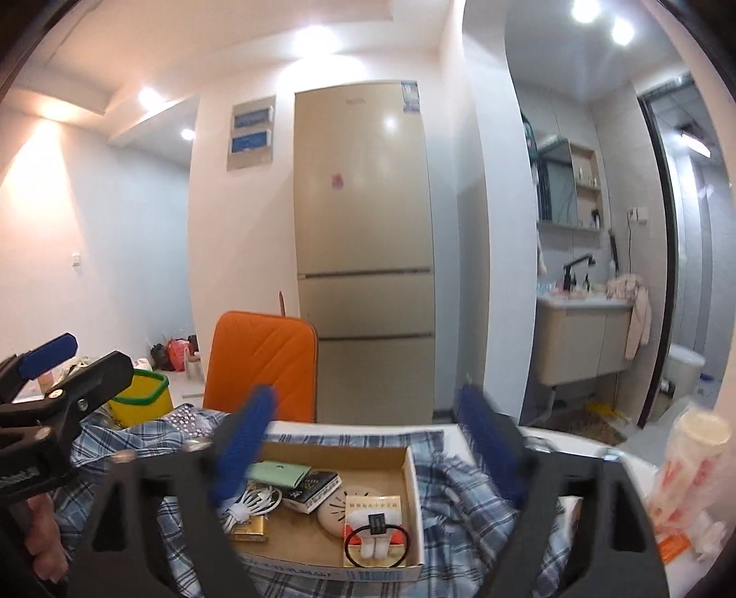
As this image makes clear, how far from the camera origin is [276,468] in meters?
0.30

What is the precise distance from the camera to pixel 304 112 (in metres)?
0.93

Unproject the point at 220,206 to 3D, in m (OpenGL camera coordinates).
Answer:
(-0.918, 0.647, -1.505)

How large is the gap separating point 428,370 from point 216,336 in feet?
2.57

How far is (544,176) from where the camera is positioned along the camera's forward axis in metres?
1.36

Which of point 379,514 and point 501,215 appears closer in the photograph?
point 379,514

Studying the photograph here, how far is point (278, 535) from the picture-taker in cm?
22.6

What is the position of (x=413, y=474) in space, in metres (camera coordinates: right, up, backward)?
(0.052, -0.189, -0.282)

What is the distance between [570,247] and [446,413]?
53.26 inches

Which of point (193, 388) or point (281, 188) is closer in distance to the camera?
point (281, 188)

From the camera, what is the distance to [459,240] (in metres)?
1.49

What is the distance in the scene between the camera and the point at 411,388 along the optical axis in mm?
1104

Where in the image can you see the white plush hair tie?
[376, 543]

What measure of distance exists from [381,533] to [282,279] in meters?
1.51

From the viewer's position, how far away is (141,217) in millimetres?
2167

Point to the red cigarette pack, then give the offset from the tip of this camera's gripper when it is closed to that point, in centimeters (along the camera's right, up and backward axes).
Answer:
(373, 506), offset (0.5, -16.1, -10.5)

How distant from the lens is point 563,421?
1473mm

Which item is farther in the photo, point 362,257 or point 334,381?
point 334,381

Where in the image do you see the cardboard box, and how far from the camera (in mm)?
(408, 467), 310 mm

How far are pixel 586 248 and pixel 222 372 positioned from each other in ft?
6.76
